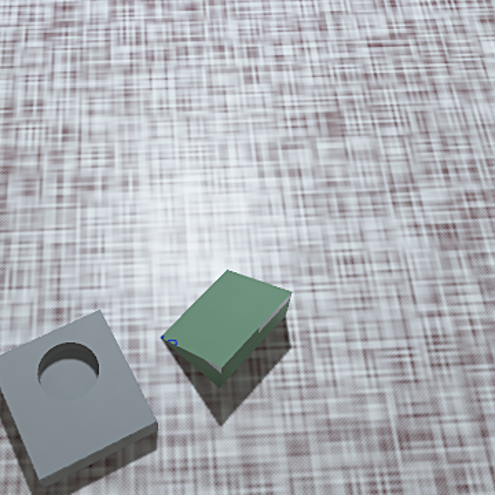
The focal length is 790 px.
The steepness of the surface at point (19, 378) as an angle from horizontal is 0 deg.
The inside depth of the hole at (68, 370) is 0.009 m.
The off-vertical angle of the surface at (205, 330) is 55 deg.
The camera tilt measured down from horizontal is 60 deg.
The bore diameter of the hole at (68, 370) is 0.031 m.
